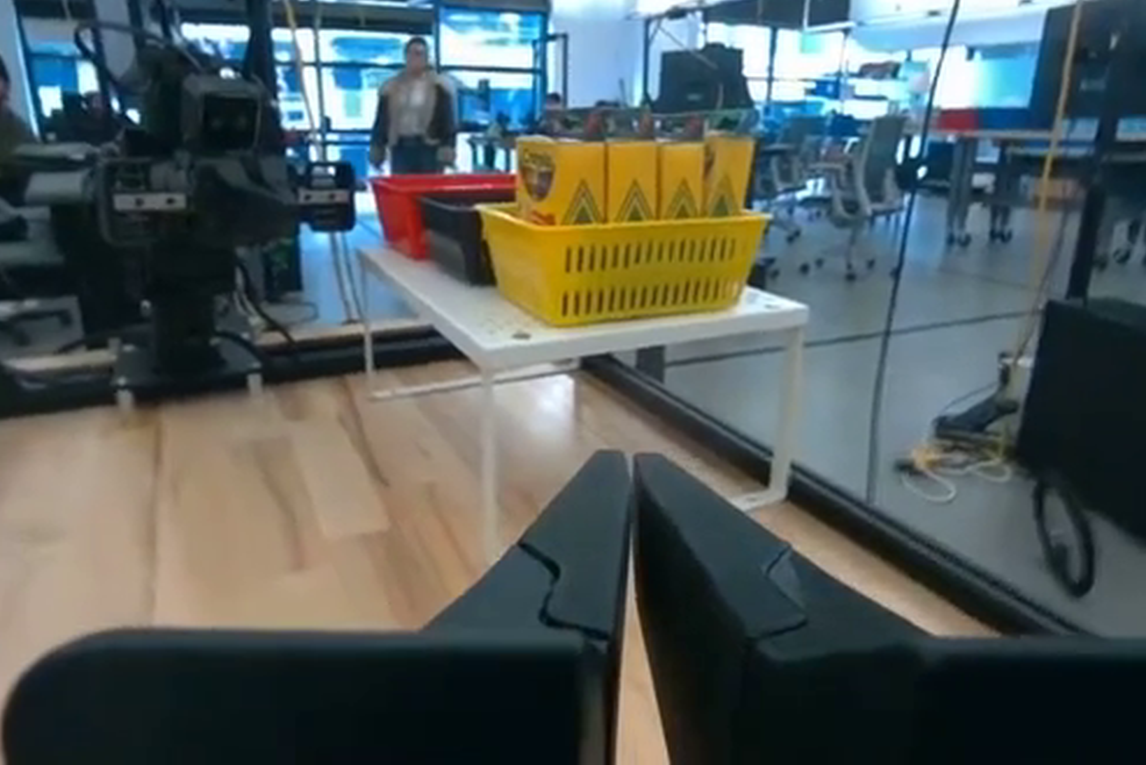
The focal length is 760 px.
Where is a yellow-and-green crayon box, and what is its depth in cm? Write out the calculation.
Position in the image: (679, 156)
Endpoints: (681, 143), (681, 217)
Apparent size = 217 - 143 = 74 px
Actual size ≈ 4.2 cm
Distance from the camera = focal length × actual size / apparent size = 760 × 4.2 / 74 = 43.1 cm
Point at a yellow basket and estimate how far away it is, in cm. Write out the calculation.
Position in the image: (586, 275)
Endpoints: (623, 318), (625, 223)
Apparent size = √((625 - 623)² + (318 - 223)²) = 95 px
Actual size ≈ 5.4 cm
Distance from the camera = focal length × actual size / apparent size = 760 × 5.4 / 95 = 43.2 cm
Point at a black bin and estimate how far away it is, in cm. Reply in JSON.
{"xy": [459, 263], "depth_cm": 51.9}
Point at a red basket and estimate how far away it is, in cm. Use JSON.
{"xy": [396, 187], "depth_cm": 61.0}
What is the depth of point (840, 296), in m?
4.661
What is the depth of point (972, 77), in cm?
420.9
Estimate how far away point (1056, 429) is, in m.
2.276
